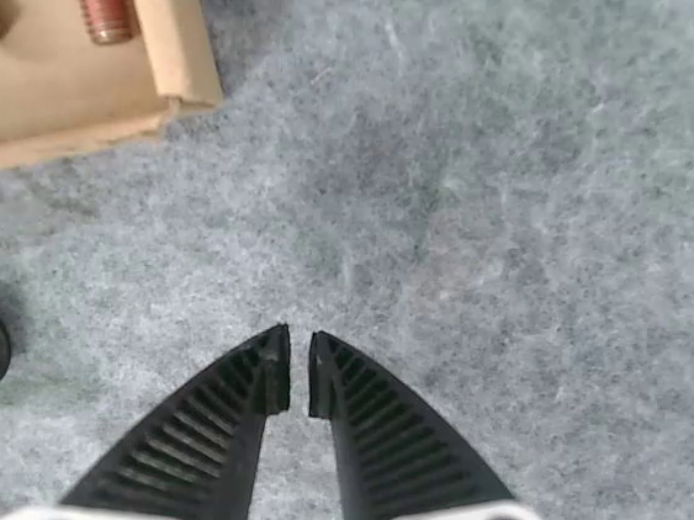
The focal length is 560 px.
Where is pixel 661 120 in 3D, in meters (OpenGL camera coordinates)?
(0.072, 0.032, -0.130)

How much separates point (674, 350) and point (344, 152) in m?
0.10

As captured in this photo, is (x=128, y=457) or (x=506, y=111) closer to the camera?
(x=128, y=457)

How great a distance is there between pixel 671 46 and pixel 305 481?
13.9 cm

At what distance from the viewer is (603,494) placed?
0.507 ft

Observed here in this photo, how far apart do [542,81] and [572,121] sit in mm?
12

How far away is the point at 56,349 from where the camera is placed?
0.14m

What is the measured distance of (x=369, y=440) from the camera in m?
0.10

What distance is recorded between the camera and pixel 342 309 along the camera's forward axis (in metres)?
0.14

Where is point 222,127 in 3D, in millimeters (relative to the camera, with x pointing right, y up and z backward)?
(-30, 31, -131)

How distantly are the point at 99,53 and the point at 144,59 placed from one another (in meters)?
0.01

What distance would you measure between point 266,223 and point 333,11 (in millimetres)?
51

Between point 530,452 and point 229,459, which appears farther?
point 530,452

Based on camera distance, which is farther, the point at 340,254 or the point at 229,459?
the point at 340,254

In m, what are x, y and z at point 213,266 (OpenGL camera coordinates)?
(-0.034, -0.002, -0.139)

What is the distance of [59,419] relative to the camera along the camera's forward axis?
14.9 cm

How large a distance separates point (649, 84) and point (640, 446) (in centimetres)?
9.2

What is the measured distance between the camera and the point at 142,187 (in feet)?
0.44

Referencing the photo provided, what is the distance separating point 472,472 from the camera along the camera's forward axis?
0.09 meters

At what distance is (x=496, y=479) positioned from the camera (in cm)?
8.6

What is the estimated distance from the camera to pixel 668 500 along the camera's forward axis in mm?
155
